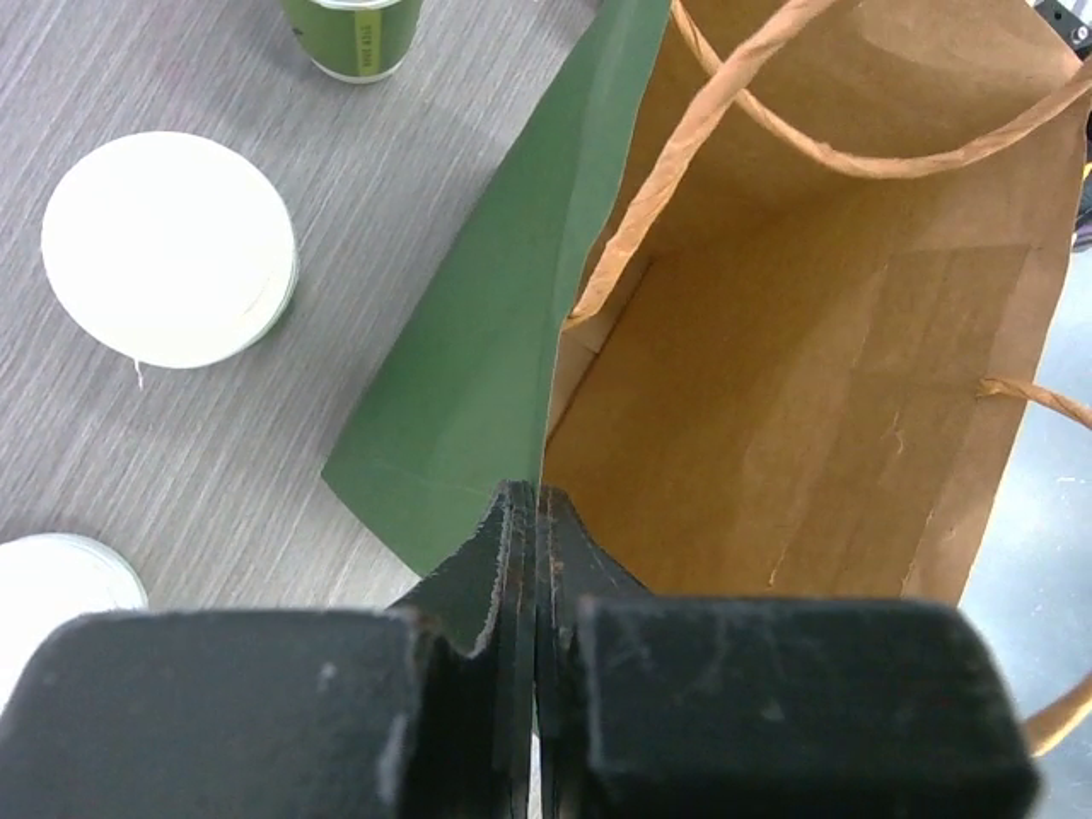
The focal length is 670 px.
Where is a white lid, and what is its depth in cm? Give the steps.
Position in the image: (168, 243)
Edges: (117, 351), (220, 145)
Apparent size = √((220 - 117)² + (351 - 145)²) = 230 px
True size ≈ 8.9 cm
Distance from the camera = focal length × true size / apparent size = 670 × 8.9 / 230 = 25.9 cm
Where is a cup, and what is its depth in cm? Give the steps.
Position in the image: (359, 41)
Edges: (299, 41), (410, 41)
Apparent size = 410 - 299 = 111 px
True size ≈ 5.5 cm
Distance from the camera = focal length × true size / apparent size = 670 × 5.5 / 111 = 33.2 cm
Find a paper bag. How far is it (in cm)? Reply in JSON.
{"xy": [737, 285], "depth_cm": 29.6}
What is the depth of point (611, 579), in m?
0.091
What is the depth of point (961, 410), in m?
0.171
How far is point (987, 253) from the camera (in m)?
0.185
